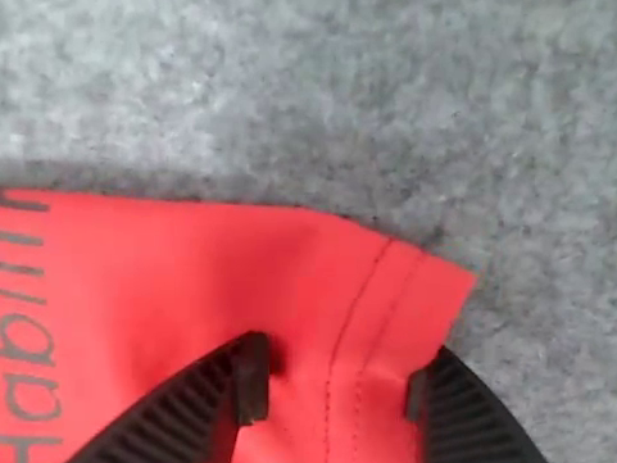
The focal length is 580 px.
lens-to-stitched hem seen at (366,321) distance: 11 centimeters
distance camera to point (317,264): 11 centimeters
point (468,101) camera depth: 10 centimeters
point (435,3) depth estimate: 10 centimeters
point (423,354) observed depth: 11 centimeters
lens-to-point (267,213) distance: 11 centimeters
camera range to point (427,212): 11 centimeters
